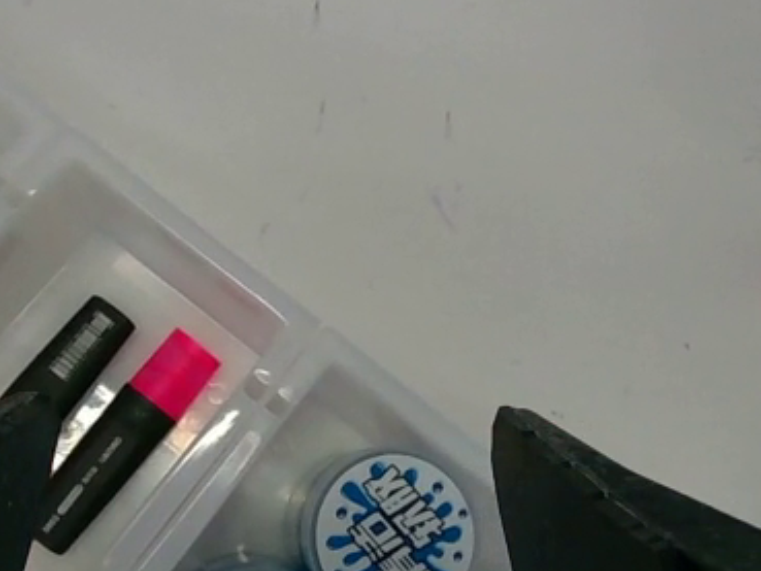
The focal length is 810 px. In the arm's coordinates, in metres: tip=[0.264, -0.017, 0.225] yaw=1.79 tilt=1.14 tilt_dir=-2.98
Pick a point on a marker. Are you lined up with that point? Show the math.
Marker: at (180, 372)
Going straight down, the gripper lands at: (231, 475)
Error right in the picture ≈ -0.020 m
Error up in the picture ≈ 0.047 m
Picture right, in the arm's axes = (cos(yaw), sin(yaw)) = (cos(1.79), sin(1.79)) = (-0.217, 0.976)
Picture up, in the arm's axes = (-sin(yaw), cos(yaw)) = (-0.976, -0.217)
Move = error right × picture right + error up × picture up = -0.020 × (-0.217, 0.976) + 0.047 × (-0.976, -0.217) = (-0.042, -0.030) m
Target = tip + move = (0.264, -0.017) + (-0.042, -0.030) = (0.222, -0.047) m
Length of the move = √((-0.042)² + (-0.030)²) = 0.052 m
Lined up (within 0.02 m)? 0.052 ≥ 0.02, so no
